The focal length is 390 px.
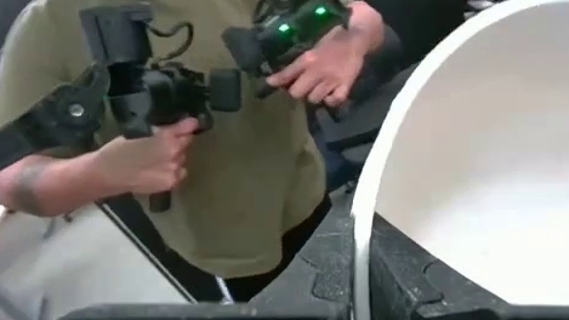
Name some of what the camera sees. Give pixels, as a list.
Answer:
- person (192, 125)

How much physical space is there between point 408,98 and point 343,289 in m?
0.055

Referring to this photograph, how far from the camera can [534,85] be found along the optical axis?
0.415 ft

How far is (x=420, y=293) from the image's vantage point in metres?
0.059

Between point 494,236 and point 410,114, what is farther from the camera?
point 494,236

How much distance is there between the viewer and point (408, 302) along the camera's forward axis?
5.9cm

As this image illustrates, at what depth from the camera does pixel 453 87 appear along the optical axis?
11.6 centimetres

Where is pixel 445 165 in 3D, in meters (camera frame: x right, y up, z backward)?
(0.057, -0.002, -0.134)

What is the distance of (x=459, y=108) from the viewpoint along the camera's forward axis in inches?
4.92

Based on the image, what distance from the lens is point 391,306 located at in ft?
0.223

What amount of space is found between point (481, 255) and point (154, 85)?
1.067 ft

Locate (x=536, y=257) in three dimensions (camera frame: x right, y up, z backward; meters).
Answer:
(0.097, -0.038, -0.142)

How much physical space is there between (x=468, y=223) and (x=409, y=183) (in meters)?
0.035

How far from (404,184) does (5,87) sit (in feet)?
1.789

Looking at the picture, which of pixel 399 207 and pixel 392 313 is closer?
pixel 392 313

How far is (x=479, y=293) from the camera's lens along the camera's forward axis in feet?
0.191

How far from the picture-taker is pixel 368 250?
0.275 feet
